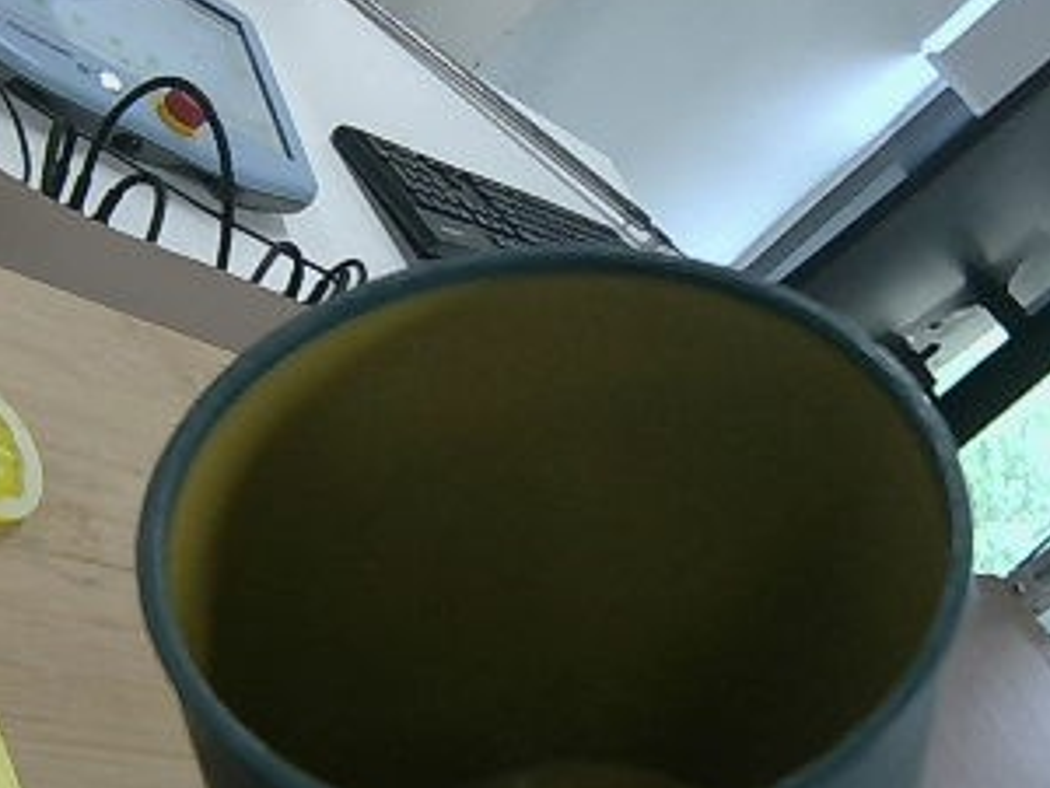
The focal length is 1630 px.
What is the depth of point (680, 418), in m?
0.193
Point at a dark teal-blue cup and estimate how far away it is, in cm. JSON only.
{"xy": [558, 562], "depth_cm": 20.9}
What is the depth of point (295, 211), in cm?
107.0
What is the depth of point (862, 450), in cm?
17.5
